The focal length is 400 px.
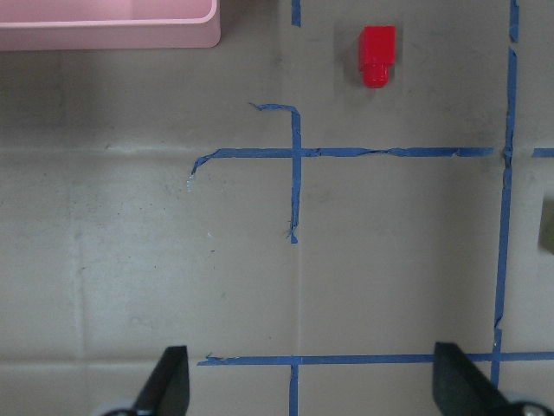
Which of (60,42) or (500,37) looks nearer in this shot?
(60,42)

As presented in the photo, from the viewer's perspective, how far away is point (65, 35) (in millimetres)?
357

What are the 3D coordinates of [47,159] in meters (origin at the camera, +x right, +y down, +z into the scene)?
(-0.257, -0.051, 0.437)

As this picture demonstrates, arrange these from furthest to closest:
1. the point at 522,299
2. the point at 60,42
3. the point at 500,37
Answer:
the point at 522,299 → the point at 500,37 → the point at 60,42

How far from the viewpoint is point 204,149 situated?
0.440 metres

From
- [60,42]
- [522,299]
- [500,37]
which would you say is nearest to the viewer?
[60,42]

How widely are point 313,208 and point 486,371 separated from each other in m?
0.287

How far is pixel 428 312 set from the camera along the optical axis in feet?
1.529

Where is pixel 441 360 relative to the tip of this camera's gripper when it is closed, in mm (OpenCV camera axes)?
(44, -6, -21)

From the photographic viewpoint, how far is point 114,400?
18.47 inches

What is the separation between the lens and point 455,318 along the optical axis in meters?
0.468

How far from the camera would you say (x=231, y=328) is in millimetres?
463

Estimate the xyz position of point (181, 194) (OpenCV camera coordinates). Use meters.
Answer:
(-0.112, -0.012, 0.445)

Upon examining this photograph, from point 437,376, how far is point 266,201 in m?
0.321

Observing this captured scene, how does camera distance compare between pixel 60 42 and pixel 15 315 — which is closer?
pixel 60 42

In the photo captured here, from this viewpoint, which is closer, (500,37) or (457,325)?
(500,37)

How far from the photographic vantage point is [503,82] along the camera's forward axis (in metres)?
0.440

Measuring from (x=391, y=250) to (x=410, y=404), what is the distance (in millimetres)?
189

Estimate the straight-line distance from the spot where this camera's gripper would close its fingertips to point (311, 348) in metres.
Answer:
0.327

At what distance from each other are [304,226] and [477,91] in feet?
0.795

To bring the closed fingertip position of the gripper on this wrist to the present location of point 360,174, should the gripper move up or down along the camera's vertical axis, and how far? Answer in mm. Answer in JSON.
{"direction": "up", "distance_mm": 94}

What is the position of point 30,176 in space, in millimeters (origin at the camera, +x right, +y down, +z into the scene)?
(-277, -32, 438)

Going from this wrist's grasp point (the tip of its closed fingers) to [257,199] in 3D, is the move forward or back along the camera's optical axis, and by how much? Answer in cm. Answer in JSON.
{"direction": "forward", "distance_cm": 28.8}

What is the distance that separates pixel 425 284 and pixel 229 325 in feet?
0.758

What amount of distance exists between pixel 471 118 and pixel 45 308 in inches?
20.71

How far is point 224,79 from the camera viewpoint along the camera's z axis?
43.2 centimetres

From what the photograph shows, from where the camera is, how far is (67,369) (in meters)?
0.464
